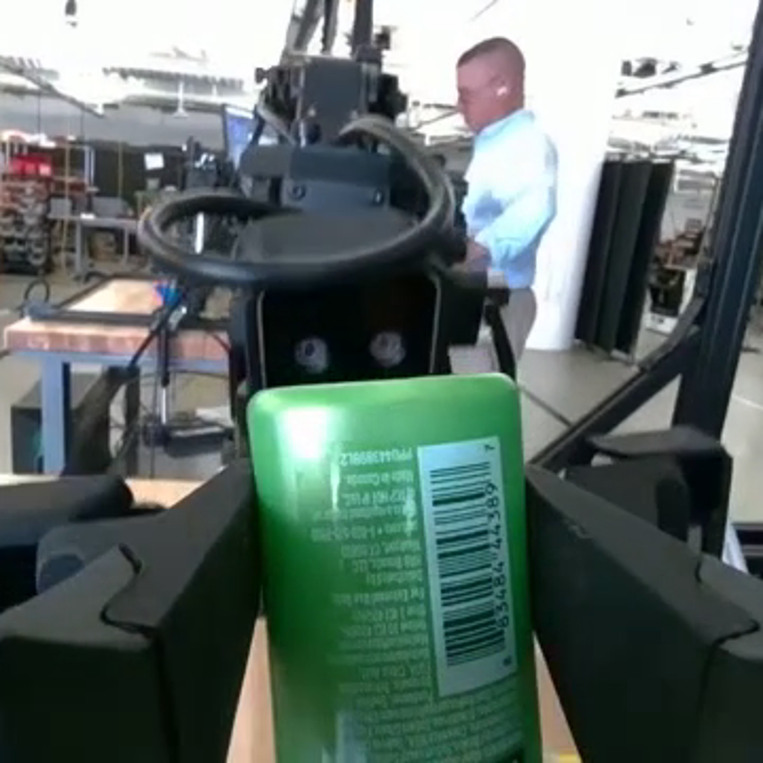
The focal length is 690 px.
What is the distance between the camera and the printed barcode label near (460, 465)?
91 millimetres
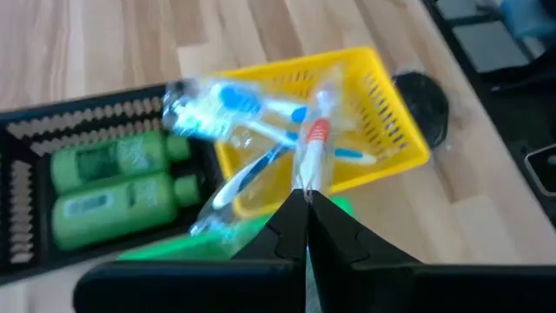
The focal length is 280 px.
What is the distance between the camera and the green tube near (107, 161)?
212 millimetres
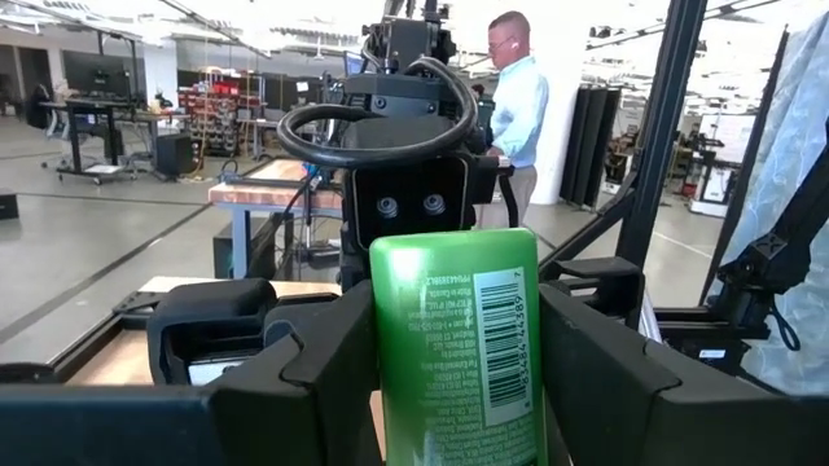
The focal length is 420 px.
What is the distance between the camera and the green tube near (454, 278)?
89 millimetres
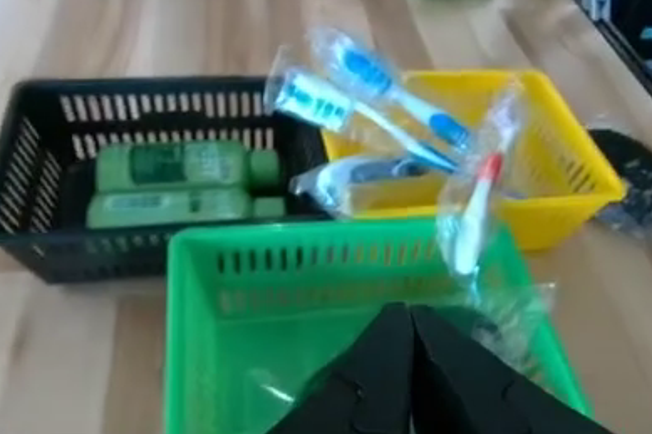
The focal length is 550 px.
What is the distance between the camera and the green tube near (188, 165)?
299 millimetres
